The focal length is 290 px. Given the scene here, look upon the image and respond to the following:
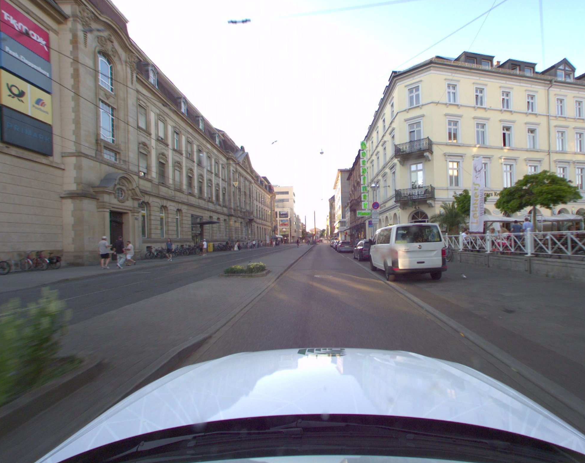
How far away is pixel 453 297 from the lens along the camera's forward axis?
6438mm

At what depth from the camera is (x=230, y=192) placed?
54896 millimetres

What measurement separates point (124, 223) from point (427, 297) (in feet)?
84.0

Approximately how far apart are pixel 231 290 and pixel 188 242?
30933 mm

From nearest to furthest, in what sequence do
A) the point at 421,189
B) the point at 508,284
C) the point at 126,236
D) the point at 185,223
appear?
the point at 508,284 → the point at 421,189 → the point at 126,236 → the point at 185,223

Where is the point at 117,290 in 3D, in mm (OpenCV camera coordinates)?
(-5258, 1778, 9246)

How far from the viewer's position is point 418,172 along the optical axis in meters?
24.2

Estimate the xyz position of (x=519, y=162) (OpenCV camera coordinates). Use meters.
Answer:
(20.60, -6.16, 24.49)

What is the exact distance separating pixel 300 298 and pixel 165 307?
305 centimetres

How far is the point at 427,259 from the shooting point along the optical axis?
8.97 meters

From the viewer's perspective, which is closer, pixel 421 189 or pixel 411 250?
pixel 411 250

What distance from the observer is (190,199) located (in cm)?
3916

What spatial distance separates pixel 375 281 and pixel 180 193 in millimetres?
32082

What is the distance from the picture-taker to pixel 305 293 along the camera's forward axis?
26.1ft

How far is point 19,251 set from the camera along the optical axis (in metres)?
18.4

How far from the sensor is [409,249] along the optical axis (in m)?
9.11

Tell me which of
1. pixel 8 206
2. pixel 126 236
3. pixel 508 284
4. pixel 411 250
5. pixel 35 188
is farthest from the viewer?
pixel 126 236

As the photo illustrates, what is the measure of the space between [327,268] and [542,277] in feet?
28.9

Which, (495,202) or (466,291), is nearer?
(466,291)

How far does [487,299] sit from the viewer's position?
238 inches

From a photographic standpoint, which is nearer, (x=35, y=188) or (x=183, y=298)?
(x=183, y=298)

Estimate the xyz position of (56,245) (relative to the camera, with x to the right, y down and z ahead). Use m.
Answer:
(-15.60, 0.93, 20.80)

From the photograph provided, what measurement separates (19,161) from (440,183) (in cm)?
2876
